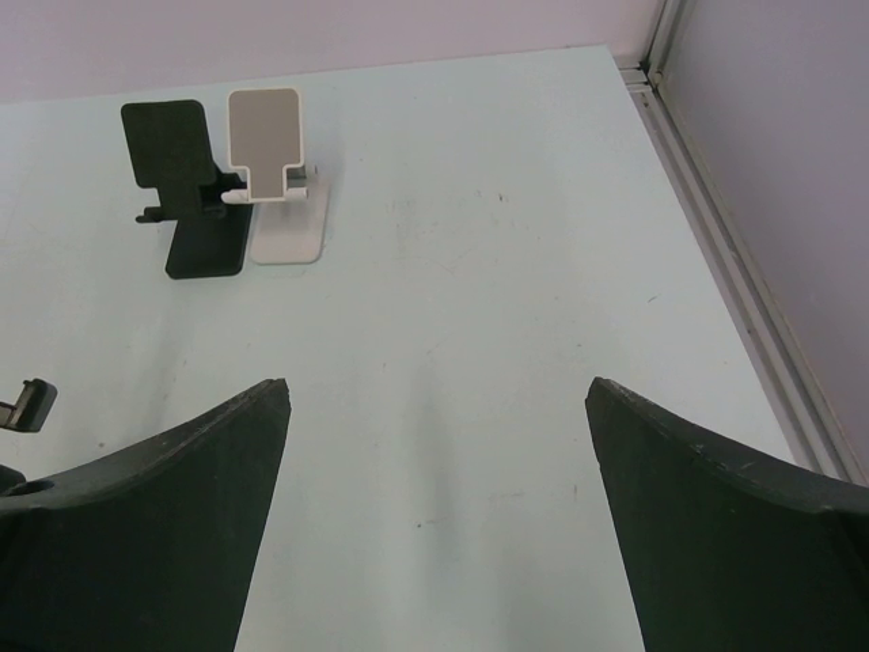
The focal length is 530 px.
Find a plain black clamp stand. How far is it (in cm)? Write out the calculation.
Pixel: (167, 132)
Edge pixels: (177, 100), (204, 276)
Size in the image = sqrt((204 - 177)^2 + (276 - 100)^2) = 178 px
Real size ≈ 14.9 cm
Depth = focal length * real size / size in the image = 530 * 14.9 / 178 = 44.4 cm
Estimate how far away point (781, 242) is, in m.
0.494
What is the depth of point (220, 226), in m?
0.508
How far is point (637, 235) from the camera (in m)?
0.497
